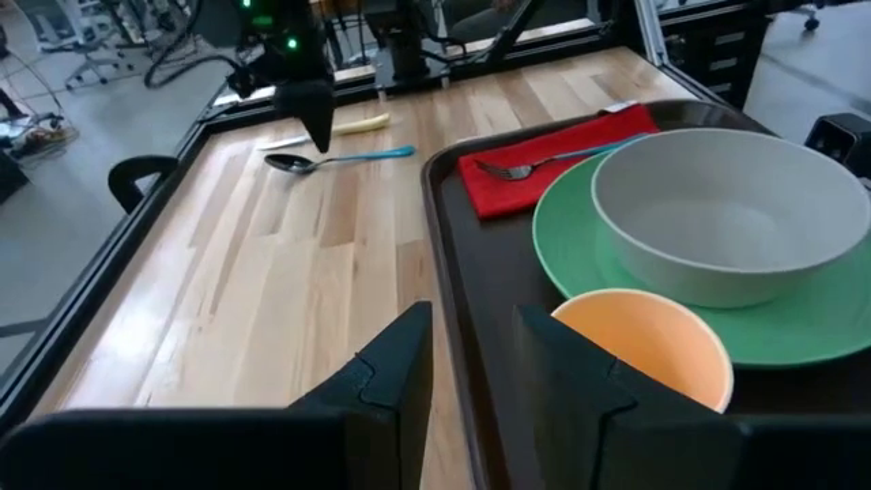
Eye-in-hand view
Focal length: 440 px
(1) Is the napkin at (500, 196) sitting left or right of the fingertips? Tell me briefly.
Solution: Right!
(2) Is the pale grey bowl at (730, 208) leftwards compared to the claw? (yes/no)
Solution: no
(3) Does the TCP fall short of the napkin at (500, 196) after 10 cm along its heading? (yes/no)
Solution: yes
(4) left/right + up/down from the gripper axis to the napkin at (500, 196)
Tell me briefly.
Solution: Move 5.4 cm to the right and 5.2 cm down.
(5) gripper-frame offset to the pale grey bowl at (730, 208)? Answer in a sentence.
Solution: Shift 23.9 cm to the right, 4.1 cm down and 26.8 cm forward.
